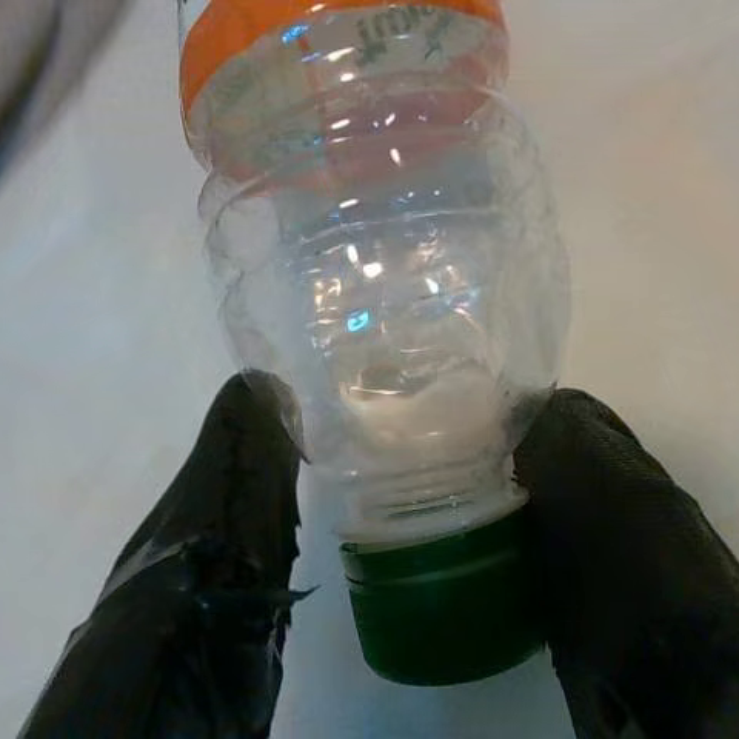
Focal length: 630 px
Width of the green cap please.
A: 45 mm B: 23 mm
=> B
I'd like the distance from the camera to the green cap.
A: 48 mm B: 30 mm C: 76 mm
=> C
